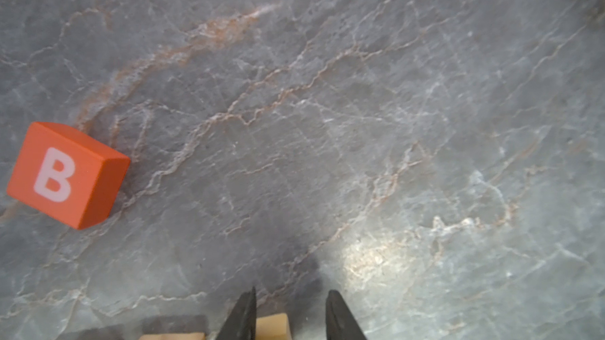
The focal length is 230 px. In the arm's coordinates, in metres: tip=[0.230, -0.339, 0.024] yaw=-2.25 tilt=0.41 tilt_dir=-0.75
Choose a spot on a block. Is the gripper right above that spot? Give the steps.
Block: at (68, 171)
Spot straight below the gripper: (283, 292)
Gap right in the image ≈ -0.080 m
Gap up in the image ≈ 0.053 m
Image right, in the arm's axes = (cos(yaw), sin(yaw)) = (cos(-2.25), sin(-2.25)) = (-0.628, -0.778)
Image up, in the arm's axes = (-sin(yaw), cos(yaw)) = (0.778, -0.628)
Move = gap right · image right + gap up · image up = -0.080 · (-0.628, -0.778) + 0.053 · (0.778, -0.628) = (0.091, 0.029) m
New position = tip + move = (0.230, -0.339) + (0.091, 0.029) = (0.321, -0.310) m
Length of the move = √(0.091² + 0.029²) = 0.096 m
Lined up (within 0.02 m)? 0.096 ≥ 0.02, so no
